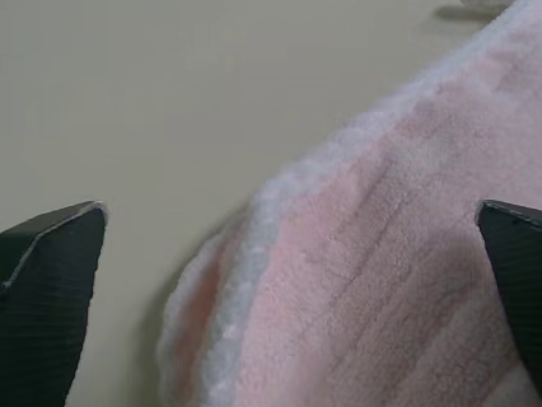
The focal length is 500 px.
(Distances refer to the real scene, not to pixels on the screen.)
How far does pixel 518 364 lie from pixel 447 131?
63 mm

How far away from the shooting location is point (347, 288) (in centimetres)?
10.6

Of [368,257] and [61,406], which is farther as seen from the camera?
[368,257]

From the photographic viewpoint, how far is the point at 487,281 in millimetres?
105

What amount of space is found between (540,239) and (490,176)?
0.049 metres

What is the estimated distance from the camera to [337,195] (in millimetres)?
119

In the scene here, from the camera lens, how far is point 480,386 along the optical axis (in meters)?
0.093

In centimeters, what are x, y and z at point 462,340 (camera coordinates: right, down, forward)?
(3.6, 2.6, 9.8)

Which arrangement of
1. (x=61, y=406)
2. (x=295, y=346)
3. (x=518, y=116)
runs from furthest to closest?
(x=518, y=116), (x=295, y=346), (x=61, y=406)

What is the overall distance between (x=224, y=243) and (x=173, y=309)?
1.9 centimetres

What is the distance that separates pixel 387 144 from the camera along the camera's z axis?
0.131 metres

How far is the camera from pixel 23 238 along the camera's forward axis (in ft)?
0.233

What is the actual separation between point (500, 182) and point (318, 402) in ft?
0.233

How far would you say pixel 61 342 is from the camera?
0.075 meters

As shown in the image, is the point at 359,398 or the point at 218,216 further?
the point at 218,216

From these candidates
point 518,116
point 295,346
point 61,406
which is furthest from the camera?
point 518,116

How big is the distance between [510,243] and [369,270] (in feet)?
0.097

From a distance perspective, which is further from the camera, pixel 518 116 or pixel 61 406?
pixel 518 116

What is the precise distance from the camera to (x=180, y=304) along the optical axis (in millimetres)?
107

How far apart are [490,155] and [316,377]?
0.245 ft

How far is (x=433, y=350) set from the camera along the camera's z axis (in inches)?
3.85

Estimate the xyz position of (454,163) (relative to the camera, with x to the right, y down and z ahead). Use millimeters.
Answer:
(46, -10, 127)

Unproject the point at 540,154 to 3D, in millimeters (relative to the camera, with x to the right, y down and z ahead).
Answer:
(71, -13, 134)
